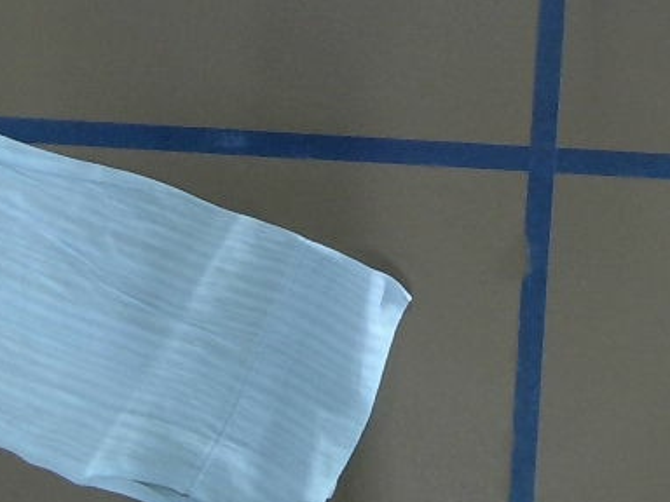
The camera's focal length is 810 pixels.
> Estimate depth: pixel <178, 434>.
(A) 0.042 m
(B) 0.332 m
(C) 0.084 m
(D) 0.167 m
(B)
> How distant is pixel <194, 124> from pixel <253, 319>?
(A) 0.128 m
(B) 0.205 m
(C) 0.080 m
(C)
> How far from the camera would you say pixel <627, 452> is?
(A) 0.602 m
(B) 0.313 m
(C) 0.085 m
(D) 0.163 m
(B)
